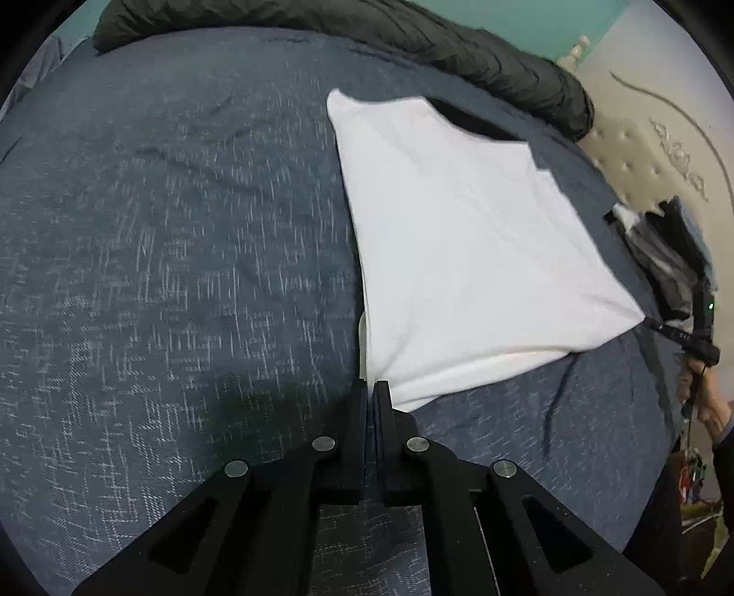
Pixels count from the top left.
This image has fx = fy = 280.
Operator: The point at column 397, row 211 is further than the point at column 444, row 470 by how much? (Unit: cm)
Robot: 14.8 cm
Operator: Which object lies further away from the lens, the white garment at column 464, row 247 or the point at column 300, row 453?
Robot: the white garment at column 464, row 247
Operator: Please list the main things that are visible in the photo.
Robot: Bed, white cloth, headboard, clothes stack, grippers, hand
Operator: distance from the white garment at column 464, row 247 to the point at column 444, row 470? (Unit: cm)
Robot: 19.3 cm
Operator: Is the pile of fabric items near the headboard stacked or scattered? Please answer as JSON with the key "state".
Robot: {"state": "stacked"}
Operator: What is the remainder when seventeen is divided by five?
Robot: The remainder when seventeen is divided by five is two.
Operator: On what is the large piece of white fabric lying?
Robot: The white fabric is lying on a bed with a dark blue-grey textured cover.
